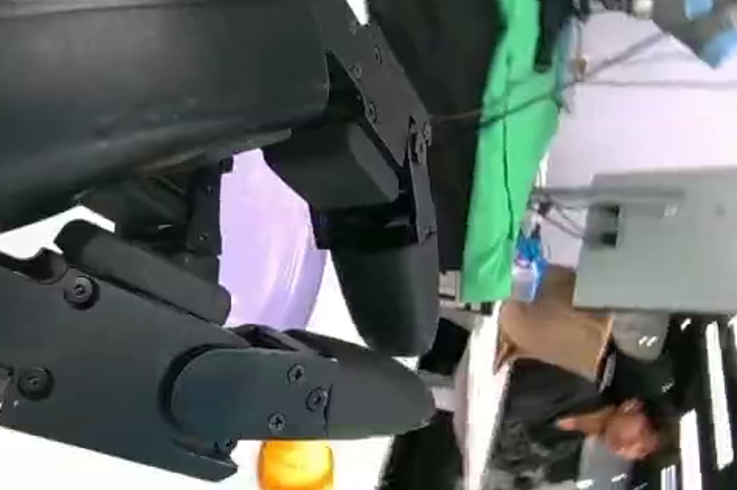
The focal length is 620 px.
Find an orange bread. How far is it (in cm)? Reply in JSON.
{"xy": [295, 472], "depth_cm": 46.9}
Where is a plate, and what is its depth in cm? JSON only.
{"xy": [276, 234], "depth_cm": 45.5}
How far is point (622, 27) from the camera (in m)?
1.866
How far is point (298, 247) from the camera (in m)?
0.471
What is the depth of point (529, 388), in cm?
166.6
